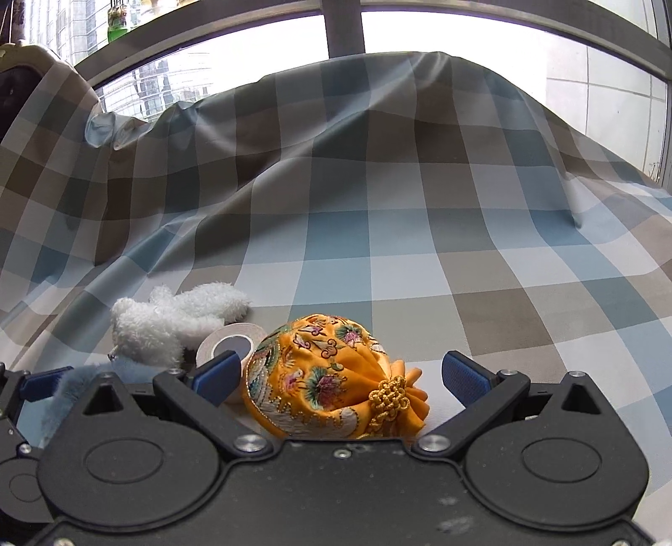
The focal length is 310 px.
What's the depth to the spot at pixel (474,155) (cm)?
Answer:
33.4 cm.
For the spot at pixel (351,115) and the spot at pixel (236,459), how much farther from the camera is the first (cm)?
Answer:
27.0 cm.
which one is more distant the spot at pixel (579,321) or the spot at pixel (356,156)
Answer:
The spot at pixel (356,156).
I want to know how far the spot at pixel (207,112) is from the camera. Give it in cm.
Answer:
37.6 cm.
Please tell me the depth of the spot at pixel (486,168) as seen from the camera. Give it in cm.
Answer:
32.8 cm.
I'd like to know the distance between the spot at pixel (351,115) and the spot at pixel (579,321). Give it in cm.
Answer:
30.9 cm.
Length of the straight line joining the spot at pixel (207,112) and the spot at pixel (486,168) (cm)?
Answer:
38.2 cm.
